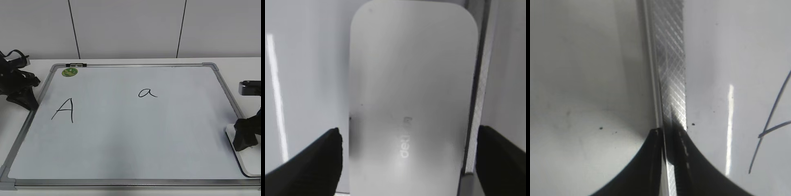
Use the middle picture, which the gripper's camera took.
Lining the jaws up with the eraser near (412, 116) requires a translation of 2 millimetres to the right and 10 millimetres up.
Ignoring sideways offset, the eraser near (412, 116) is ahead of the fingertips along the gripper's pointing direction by 9 millimetres.
